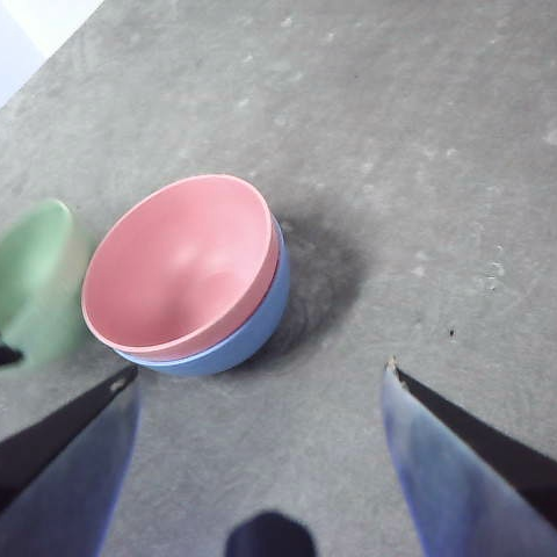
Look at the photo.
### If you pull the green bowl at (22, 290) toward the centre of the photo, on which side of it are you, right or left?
Right

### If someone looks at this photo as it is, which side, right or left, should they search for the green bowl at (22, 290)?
Left

